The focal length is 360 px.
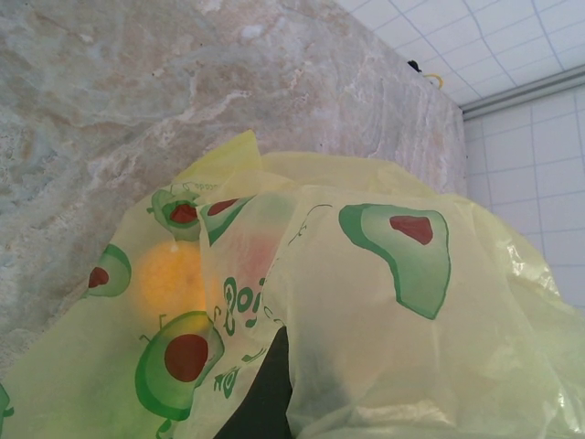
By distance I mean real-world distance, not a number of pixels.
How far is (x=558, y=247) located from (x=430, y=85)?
406 mm

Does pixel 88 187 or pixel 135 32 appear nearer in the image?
pixel 88 187

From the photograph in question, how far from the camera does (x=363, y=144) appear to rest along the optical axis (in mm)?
496

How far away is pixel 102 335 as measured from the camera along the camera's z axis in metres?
0.220

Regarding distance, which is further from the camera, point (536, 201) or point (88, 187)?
point (536, 201)

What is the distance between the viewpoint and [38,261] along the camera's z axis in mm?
220

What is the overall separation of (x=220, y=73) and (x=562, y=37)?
0.625 metres

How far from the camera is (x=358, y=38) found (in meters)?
0.522

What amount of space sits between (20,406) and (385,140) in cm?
50.4

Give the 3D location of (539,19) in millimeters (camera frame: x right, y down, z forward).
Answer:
(399, -323, 569)

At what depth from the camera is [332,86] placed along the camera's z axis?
461mm

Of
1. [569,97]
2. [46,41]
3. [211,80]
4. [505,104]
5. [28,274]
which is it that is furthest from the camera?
[505,104]

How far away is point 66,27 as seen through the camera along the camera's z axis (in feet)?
0.811

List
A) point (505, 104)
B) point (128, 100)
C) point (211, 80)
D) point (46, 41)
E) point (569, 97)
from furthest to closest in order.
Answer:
point (505, 104) → point (569, 97) → point (211, 80) → point (128, 100) → point (46, 41)

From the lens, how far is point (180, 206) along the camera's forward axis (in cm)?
25.6

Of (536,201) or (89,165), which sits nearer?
(89,165)

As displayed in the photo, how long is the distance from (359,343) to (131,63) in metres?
0.286

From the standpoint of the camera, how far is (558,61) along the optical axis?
0.678 m

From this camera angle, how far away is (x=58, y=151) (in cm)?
23.5

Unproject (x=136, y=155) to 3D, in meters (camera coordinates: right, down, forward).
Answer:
(-0.118, -0.050, 0.272)

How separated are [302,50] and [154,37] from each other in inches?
7.56

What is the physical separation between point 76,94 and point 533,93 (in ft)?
2.759

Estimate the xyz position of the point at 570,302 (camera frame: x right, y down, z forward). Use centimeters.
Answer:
(53.2, 15.4, 67.5)
